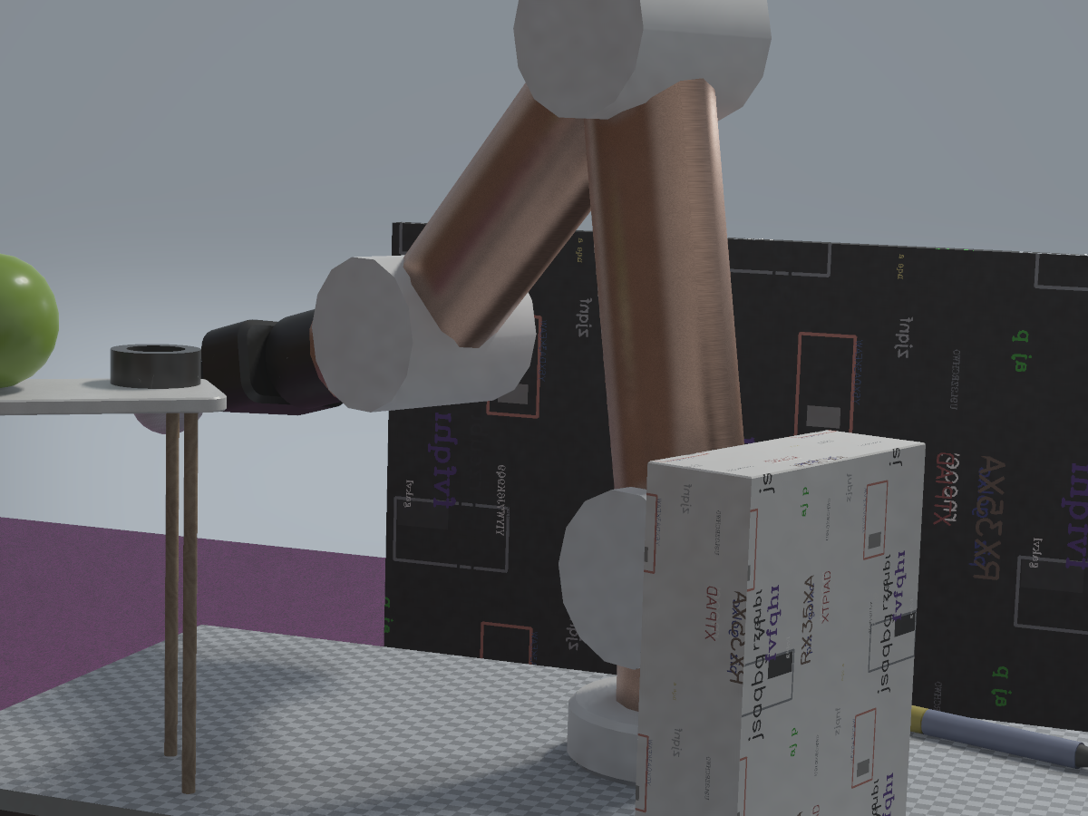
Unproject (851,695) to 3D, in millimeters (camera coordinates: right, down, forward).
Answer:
(153, 143, 1051)

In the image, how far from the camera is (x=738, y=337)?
67.68 inches

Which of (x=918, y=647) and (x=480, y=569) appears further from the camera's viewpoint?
(x=480, y=569)

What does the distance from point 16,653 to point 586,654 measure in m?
3.539

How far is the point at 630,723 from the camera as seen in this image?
3.864 ft

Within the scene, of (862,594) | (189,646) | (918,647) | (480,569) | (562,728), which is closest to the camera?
(862,594)

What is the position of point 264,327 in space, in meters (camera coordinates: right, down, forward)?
(-0.193, -0.055, 1.460)

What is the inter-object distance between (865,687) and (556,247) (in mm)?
371

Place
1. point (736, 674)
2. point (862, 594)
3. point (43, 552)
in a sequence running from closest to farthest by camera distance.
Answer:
point (736, 674) → point (862, 594) → point (43, 552)

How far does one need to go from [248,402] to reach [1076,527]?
2.138ft

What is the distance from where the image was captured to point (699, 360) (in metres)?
1.179

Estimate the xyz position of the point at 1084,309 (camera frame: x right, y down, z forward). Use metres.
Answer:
(0.414, -0.075, 1.623)

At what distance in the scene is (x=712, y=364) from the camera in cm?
118.3

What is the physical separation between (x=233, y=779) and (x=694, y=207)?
407 millimetres

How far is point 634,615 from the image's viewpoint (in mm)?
1175

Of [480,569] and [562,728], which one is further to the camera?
[480,569]

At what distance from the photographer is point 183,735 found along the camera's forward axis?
1.139 metres

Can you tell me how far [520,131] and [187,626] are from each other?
1.143 ft

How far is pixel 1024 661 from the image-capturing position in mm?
1670

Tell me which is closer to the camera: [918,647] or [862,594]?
[862,594]

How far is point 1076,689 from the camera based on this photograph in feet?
5.441

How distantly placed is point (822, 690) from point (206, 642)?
1.889 ft

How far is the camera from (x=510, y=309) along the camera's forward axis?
1350mm
